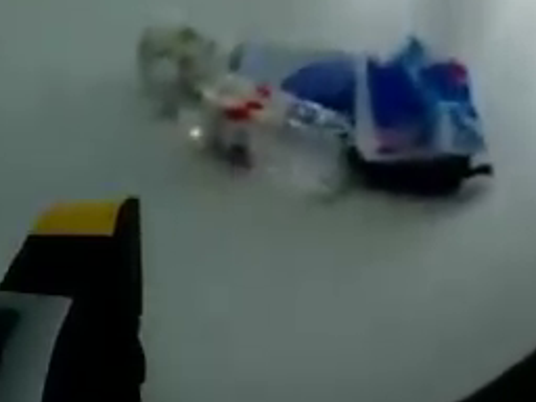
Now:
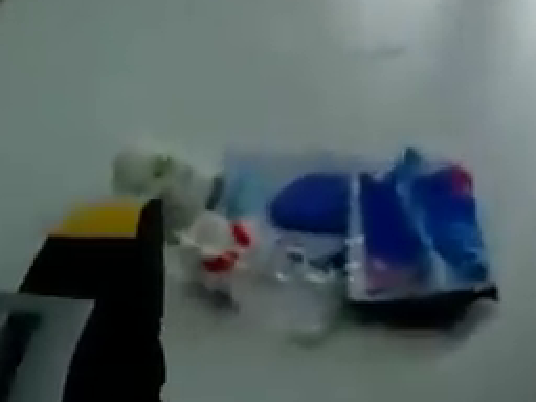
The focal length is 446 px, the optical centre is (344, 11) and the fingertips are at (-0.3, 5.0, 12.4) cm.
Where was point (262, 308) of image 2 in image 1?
[275, 166]
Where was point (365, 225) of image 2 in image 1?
[371, 98]
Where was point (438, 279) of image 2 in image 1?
[441, 141]
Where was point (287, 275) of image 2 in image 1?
[305, 125]
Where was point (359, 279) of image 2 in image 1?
[368, 139]
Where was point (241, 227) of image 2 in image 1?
[261, 85]
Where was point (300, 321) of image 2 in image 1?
[310, 181]
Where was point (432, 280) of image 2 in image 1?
[436, 142]
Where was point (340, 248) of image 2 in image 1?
[348, 117]
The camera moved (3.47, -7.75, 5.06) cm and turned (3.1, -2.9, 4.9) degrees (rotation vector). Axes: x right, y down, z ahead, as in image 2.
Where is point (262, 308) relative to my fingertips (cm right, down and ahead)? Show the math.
Match in image 1: (275, 166)
Lens distortion: too large to triangulate
Depth by eye: about 26.4 cm
Right of the camera: about -5.9 cm
Down from the camera: about 21.3 cm
Offset = (right, down, depth) - fingertips = (-5.9, 21.3, 26.4) - (-0.3, 5.0, 12.4) = (-5.6, 16.3, 14.0) cm
Would closing now pinch that exact spot? no
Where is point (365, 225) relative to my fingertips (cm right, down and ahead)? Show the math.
Match in image 1: (371, 98)
Lens distortion: too large to triangulate
Depth by eye: about 33.4 cm
Right of the camera: about 1.7 cm
Down from the camera: about 17.4 cm
Offset = (right, down, depth) - fingertips = (1.7, 17.4, 33.4) - (-0.3, 5.0, 12.4) = (2.0, 12.4, 21.0) cm
Would closing now pinch that exact spot? no
